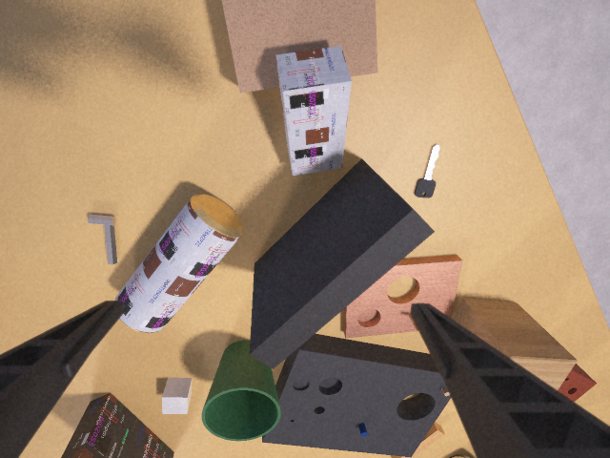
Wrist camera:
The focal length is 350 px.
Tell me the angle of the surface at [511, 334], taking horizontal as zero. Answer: 90 deg.
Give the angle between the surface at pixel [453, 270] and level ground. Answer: 0 deg.
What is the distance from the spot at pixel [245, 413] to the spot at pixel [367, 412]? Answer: 152 millimetres.
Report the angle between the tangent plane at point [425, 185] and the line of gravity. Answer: 89 deg.
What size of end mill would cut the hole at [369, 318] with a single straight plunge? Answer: 26 millimetres.
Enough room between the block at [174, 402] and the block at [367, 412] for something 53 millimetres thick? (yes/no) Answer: Yes.
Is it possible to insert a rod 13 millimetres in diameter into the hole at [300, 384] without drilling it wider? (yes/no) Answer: Yes.
